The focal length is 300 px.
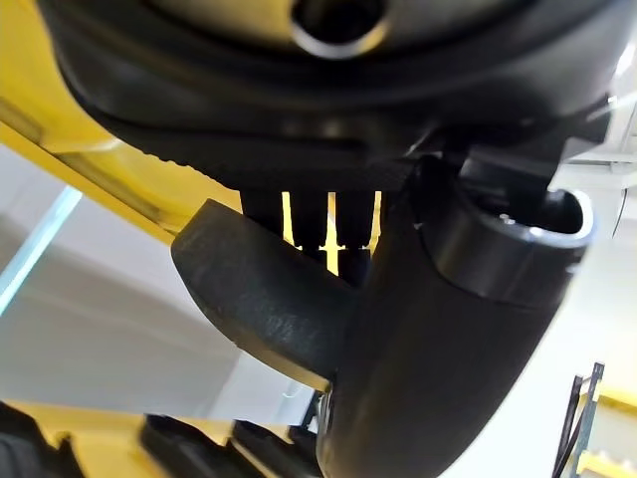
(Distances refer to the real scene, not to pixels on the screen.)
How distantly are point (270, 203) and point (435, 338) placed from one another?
0.070 m

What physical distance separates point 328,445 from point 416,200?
0.072 m

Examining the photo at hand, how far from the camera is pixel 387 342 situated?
6.6 centimetres

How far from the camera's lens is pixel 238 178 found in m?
0.080

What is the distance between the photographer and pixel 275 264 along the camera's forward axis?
9.1 centimetres

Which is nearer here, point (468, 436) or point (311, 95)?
point (311, 95)

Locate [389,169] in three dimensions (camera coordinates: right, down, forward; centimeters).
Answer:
(1.4, -2.0, 7.3)

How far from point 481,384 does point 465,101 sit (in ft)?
0.182

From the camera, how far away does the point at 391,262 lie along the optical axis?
0.063m

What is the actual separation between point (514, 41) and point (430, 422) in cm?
7.4

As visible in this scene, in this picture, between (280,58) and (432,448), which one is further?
(432,448)

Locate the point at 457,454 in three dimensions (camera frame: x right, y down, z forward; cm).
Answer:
(3.1, 4.9, 7.4)

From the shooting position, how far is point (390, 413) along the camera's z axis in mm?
71

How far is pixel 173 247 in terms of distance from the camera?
9.4 centimetres

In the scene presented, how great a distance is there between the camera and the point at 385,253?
65 millimetres

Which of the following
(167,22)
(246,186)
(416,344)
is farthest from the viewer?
(246,186)

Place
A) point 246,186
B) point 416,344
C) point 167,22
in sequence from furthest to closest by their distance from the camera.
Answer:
point 246,186, point 416,344, point 167,22

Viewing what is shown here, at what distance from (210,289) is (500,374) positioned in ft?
0.247

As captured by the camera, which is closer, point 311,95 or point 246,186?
point 311,95

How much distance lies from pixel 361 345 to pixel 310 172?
44 mm

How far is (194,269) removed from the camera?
0.088 meters

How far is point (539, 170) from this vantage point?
0.054m

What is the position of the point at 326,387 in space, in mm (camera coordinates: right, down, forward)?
(-1, 37, 83)
